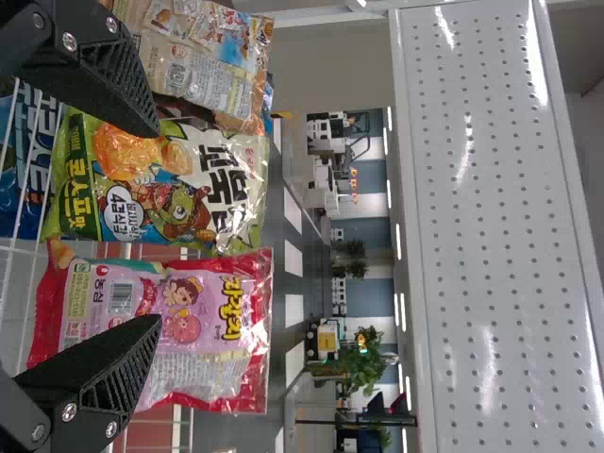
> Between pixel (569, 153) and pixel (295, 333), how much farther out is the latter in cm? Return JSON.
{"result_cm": 593.8}
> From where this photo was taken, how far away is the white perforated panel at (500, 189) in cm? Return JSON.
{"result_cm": 41.2}
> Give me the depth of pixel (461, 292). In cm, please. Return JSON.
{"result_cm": 39.3}
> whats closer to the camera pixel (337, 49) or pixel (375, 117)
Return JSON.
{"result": "pixel (337, 49)"}
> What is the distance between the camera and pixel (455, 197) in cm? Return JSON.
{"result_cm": 41.6}
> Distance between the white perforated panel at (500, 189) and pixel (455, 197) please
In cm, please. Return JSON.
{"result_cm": 5.0}
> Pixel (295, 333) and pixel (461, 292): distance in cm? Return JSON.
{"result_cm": 622.9}
